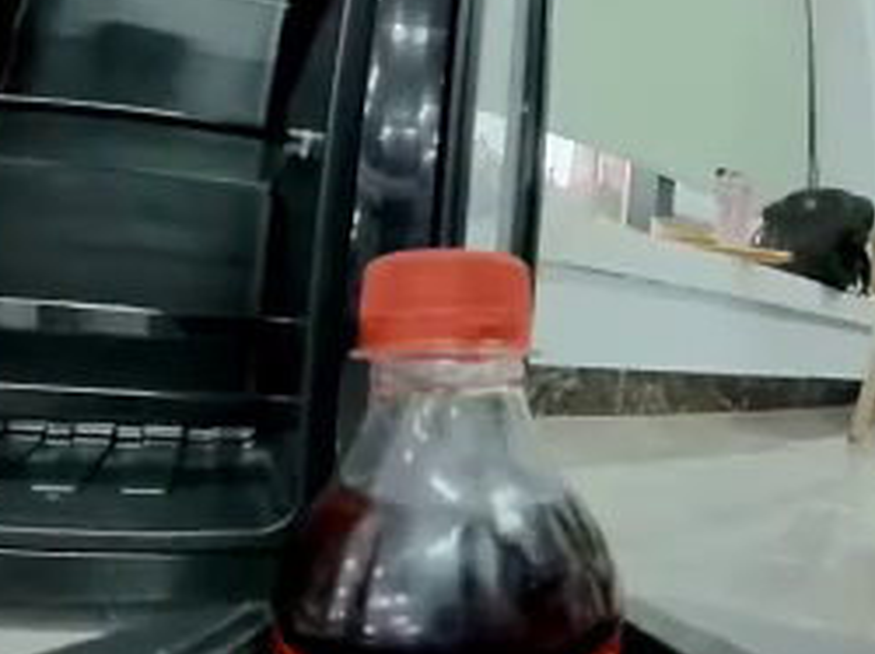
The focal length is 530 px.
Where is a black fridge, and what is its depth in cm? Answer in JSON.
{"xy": [43, 187], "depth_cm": 33.3}
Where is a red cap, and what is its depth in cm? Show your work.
Location: (425, 299)
Opposite edges: (362, 300), (530, 300)
Size in pixels = 530 − 362 = 168 px
Real size ≈ 2.6 cm
Distance from the camera = focal length × real size ÷ size in pixels = 530 × 2.6 ÷ 168 = 8.2 cm
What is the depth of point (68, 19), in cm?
41.8
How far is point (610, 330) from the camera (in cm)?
103.0
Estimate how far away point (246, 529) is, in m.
0.245
